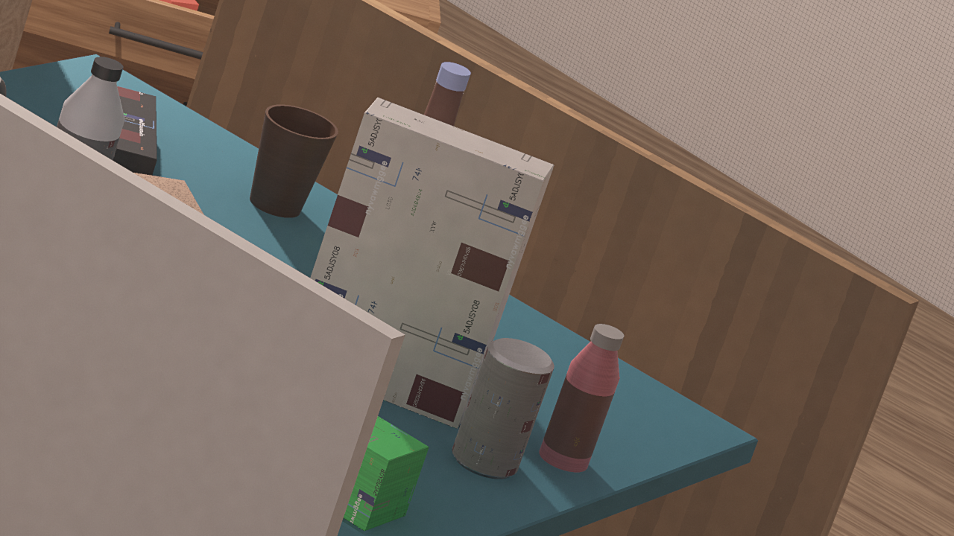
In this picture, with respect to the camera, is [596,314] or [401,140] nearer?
[401,140]

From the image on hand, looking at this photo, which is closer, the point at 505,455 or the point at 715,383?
the point at 505,455

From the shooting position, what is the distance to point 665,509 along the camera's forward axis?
15.438ft

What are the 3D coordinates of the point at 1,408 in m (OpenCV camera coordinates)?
(-0.426, 0.126, 3.837)

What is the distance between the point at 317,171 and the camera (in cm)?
449.0

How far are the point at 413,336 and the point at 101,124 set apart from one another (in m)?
0.391

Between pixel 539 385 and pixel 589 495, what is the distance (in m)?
0.136

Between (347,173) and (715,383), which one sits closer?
(347,173)

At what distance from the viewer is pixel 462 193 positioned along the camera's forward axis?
4.073 meters

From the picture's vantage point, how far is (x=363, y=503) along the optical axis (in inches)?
152.87

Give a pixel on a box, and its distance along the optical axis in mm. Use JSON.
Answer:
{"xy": [431, 246], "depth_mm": 4098}

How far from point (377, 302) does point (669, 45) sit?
147.91 inches

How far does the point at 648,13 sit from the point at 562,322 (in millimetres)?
3167

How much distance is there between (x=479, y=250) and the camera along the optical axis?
4.088 metres

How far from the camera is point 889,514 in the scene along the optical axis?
6.619 meters

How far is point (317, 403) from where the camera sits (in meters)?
3.639

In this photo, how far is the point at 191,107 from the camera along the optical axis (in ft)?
16.353

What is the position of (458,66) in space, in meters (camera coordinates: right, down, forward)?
(-0.018, -0.197, 4.180)

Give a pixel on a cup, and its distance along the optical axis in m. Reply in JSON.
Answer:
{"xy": [290, 158], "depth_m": 4.464}
